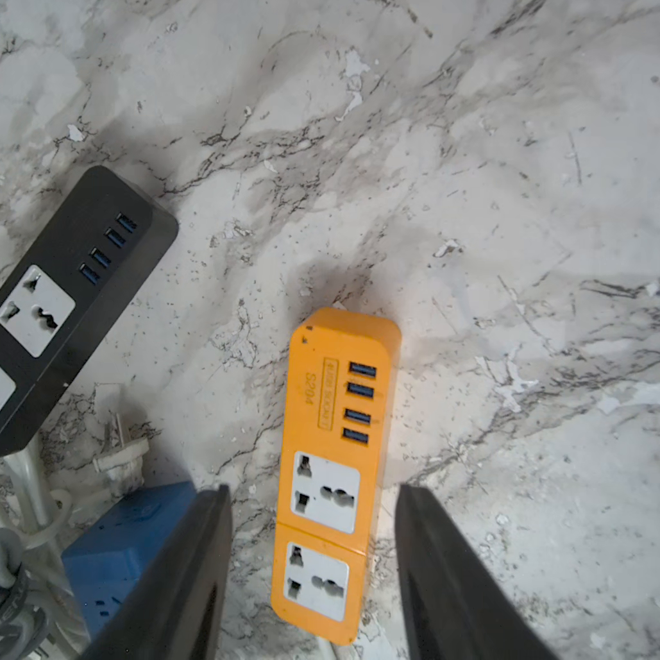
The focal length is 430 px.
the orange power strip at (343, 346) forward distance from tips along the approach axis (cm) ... 10.1
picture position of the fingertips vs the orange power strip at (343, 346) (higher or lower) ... lower
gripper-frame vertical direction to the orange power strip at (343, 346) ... down
